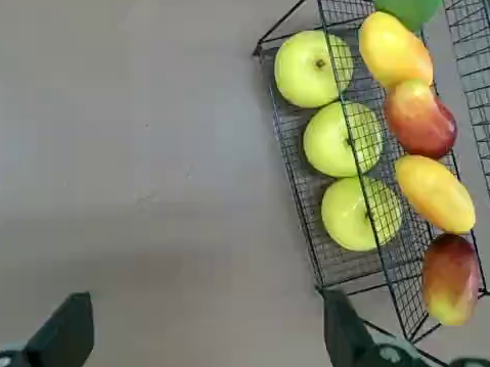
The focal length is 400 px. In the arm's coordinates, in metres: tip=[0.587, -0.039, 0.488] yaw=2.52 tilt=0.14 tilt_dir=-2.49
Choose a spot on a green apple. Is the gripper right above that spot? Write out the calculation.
Green apple: at (306, 82)
Going straight down, the gripper lands at: (216, 195)
Error right in the picture: about 0.124 m
Error up in the picture: about 0.162 m
Picture right, in the arm's axes = (cos(yaw), sin(yaw)) = (cos(2.52), sin(2.52)) = (-0.813, 0.582)
Picture up, in the arm's axes = (-sin(yaw), cos(yaw)) = (-0.582, -0.813)
Move = error right * picture right + error up * picture up = 0.124 * (-0.813, 0.582) + 0.162 * (-0.582, -0.813) = (-0.195, -0.060) m
Goal = tip + move = (0.587, -0.039) + (-0.195, -0.060) = (0.392, -0.099) m
Distance to move = sqrt((-0.195)^2 + (-0.060)^2) = 0.204 m
Lined up (within 0.02 m)? 0.204 >= 0.02, so no
